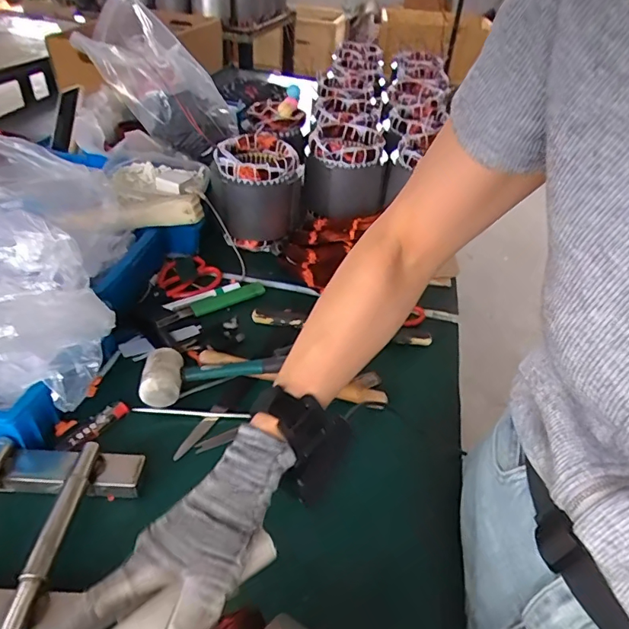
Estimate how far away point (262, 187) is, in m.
0.803
